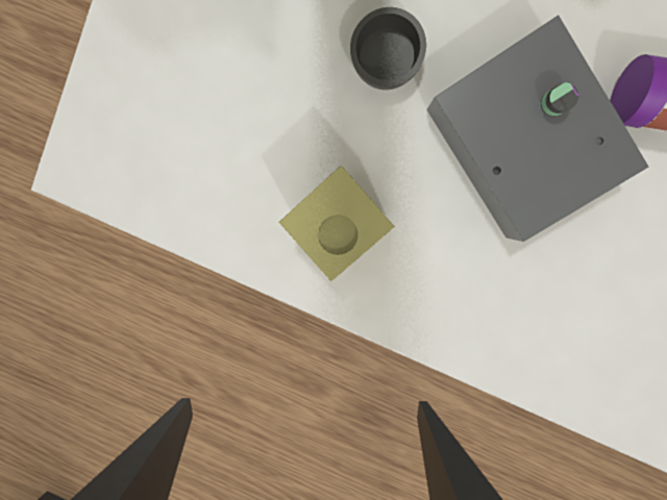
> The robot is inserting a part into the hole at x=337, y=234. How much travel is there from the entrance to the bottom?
0.5 cm
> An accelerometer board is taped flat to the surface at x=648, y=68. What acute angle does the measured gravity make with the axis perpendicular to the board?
89°
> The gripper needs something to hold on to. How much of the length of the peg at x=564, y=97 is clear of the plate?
1.6 cm
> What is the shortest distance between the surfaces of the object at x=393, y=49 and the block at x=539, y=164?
2.5 cm
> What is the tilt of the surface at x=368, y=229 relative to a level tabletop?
0°
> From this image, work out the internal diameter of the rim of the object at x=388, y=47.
5.0 cm
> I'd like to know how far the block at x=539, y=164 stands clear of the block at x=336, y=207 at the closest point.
7.7 cm
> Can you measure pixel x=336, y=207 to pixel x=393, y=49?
15.3 cm
